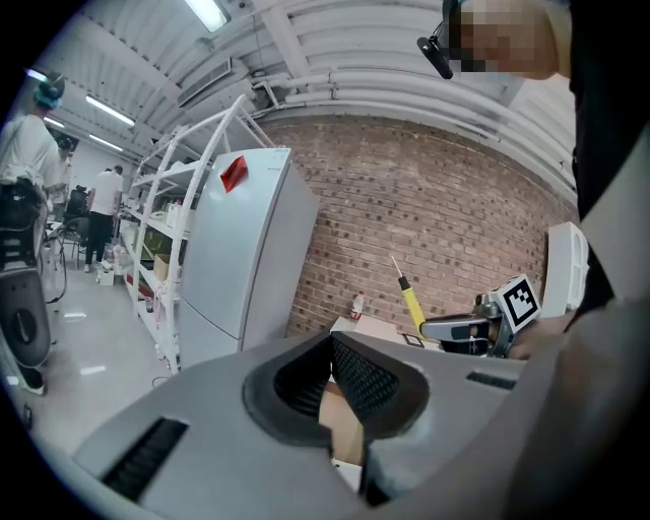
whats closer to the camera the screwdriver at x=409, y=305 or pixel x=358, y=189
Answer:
the screwdriver at x=409, y=305
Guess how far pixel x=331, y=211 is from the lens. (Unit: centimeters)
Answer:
114.0 centimeters
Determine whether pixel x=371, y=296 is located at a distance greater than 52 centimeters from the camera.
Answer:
yes
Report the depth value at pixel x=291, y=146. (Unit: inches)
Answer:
50.7 inches
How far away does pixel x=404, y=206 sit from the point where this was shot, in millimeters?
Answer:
1015 millimeters
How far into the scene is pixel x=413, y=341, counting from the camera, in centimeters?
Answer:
82.7 centimeters
